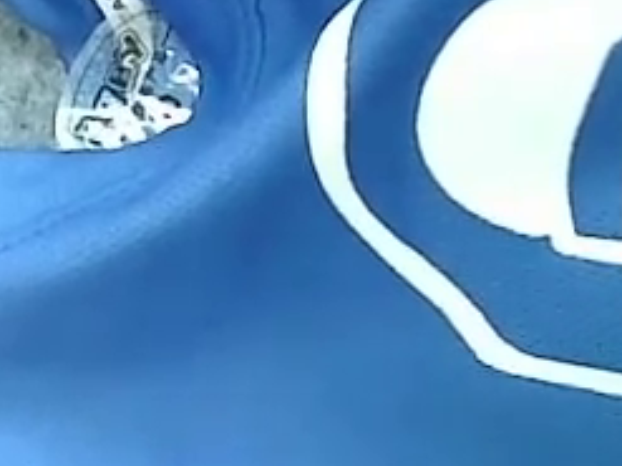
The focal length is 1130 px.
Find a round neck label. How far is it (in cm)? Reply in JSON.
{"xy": [132, 91], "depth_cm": 20.5}
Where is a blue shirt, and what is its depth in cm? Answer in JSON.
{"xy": [512, 341], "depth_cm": 17.3}
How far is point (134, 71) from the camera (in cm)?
20.5
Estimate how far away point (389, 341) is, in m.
0.179
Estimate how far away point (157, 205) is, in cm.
17.0
